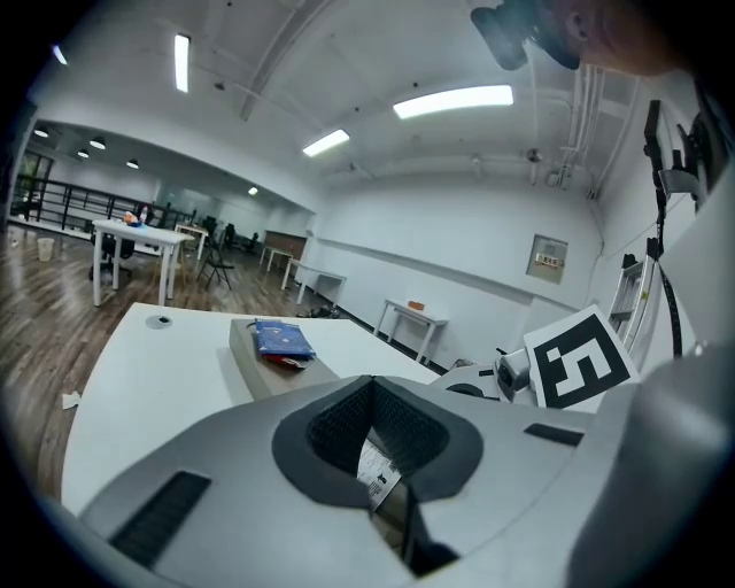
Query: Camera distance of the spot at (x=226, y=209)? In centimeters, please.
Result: 419.6
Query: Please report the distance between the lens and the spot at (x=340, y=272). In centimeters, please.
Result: 387.5
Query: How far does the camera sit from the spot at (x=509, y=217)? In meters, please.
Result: 1.868
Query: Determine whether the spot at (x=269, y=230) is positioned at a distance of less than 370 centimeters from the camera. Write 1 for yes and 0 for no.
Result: 0
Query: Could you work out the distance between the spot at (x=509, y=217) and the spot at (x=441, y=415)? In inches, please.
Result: 109.3
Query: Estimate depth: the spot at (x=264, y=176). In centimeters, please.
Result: 310.1
